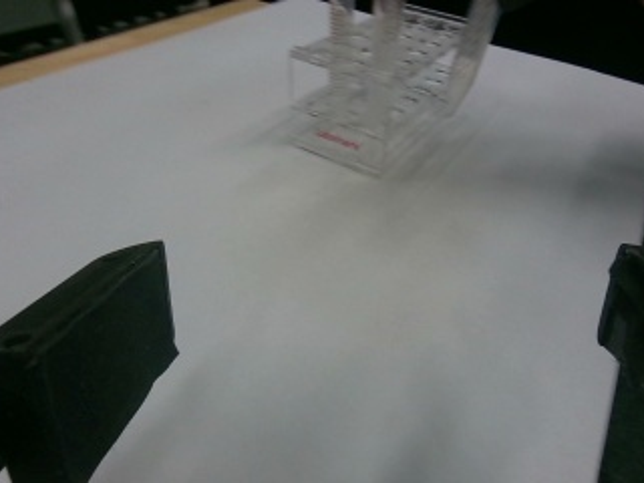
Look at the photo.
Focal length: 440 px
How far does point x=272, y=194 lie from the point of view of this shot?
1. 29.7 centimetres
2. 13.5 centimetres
1. 29.7 centimetres
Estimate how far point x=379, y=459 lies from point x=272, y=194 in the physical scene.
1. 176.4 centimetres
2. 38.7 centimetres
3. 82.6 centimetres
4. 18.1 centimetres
4. 18.1 centimetres
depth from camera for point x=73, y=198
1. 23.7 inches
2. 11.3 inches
2. 11.3 inches
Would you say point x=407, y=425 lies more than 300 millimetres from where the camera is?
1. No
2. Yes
1. No
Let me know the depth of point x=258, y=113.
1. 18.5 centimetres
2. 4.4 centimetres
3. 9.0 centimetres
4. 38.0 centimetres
4. 38.0 centimetres
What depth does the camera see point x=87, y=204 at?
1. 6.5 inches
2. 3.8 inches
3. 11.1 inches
3. 11.1 inches
